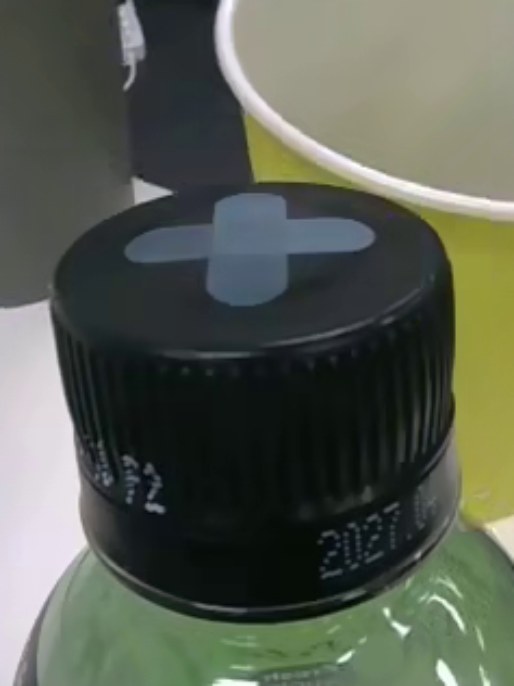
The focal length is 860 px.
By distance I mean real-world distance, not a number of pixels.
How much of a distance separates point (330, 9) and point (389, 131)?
0.075 meters

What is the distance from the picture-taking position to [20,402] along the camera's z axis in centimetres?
49.4

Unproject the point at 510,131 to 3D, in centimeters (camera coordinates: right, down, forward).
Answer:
(12.5, -10.4, 42.6)

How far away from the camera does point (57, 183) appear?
489 mm

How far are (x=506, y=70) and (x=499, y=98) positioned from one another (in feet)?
0.046

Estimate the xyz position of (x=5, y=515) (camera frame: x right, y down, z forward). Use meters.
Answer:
(-0.131, 0.091, 0.446)

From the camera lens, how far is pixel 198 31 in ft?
7.083

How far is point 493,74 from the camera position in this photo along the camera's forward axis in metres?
0.413

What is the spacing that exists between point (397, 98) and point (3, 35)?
185 mm

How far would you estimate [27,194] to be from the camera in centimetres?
47.9

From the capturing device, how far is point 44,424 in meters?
0.484

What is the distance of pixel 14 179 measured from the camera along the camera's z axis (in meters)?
0.468

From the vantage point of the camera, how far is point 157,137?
187.4 cm

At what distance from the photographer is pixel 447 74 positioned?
41.8 centimetres

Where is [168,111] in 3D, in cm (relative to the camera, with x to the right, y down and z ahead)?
(-19.1, -49.8, 193.6)

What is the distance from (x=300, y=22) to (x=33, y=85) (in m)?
0.144
